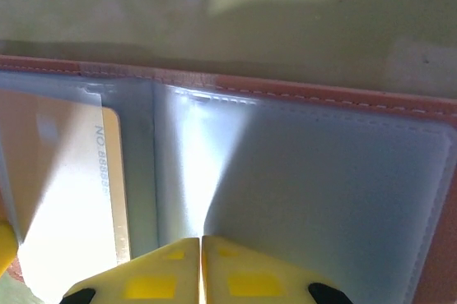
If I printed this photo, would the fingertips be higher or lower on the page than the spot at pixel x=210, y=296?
higher
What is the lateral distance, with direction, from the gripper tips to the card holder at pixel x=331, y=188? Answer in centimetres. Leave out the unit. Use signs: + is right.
2.9
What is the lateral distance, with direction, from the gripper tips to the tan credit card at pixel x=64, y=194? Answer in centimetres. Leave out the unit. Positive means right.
-4.4
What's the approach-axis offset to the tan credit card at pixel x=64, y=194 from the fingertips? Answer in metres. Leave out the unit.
0.015
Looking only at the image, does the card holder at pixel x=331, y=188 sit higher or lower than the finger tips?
higher
